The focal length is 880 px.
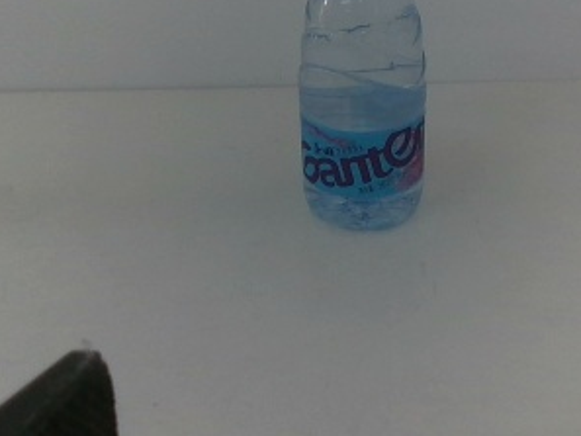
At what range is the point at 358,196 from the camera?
0.45 metres

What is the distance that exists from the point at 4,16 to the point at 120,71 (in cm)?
8.4

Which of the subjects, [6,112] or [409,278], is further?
[6,112]

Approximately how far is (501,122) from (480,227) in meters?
0.13

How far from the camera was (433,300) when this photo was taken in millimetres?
413

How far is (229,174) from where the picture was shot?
52.1 cm

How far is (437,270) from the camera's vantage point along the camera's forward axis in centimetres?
43.3

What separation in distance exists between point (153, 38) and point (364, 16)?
0.830ft

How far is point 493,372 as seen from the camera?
36.8cm

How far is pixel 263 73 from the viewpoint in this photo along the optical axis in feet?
2.07

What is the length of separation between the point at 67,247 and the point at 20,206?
0.05 m

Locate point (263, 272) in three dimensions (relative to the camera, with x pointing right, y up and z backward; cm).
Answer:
(-1.3, -2.7, -43.6)

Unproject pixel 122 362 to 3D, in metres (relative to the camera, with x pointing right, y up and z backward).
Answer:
(-0.071, -0.061, -0.384)

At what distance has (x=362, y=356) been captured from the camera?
38.1 centimetres

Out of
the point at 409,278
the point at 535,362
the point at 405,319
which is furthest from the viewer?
the point at 409,278

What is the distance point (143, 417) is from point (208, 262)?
4.16 inches

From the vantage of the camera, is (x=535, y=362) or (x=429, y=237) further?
(x=429, y=237)

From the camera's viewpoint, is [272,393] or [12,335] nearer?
[272,393]

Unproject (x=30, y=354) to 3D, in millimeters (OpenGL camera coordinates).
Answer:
(-111, -59, -392)

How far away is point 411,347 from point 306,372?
4.8 cm

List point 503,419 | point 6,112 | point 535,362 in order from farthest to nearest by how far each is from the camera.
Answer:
point 6,112 > point 535,362 > point 503,419

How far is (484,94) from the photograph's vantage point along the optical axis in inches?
23.91

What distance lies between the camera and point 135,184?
515mm
